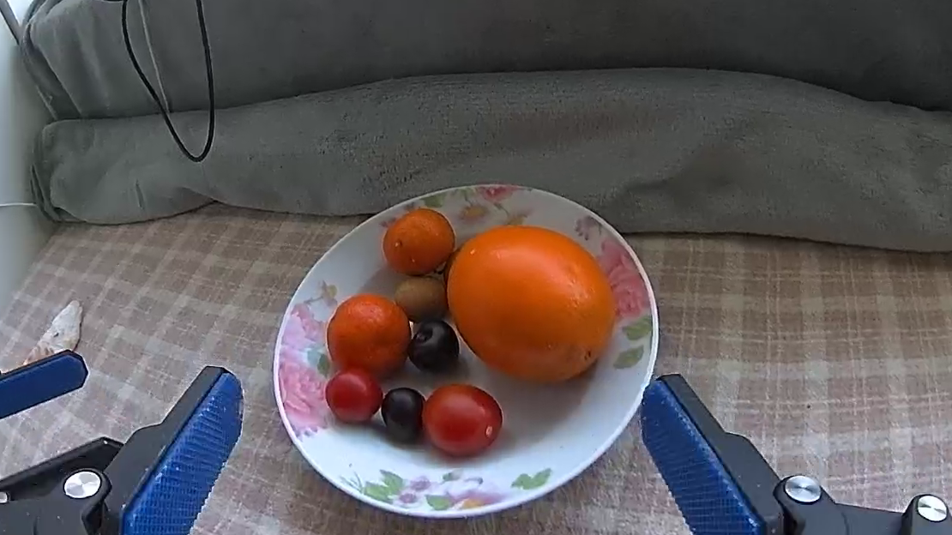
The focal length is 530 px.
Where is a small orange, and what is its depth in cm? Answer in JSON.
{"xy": [370, 330], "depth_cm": 23.5}
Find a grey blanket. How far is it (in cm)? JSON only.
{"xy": [604, 20], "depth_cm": 25.8}
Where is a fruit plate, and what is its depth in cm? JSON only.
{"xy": [556, 430], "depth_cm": 20.2}
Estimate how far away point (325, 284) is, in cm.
27.8
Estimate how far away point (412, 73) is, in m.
0.322
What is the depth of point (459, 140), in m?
0.307
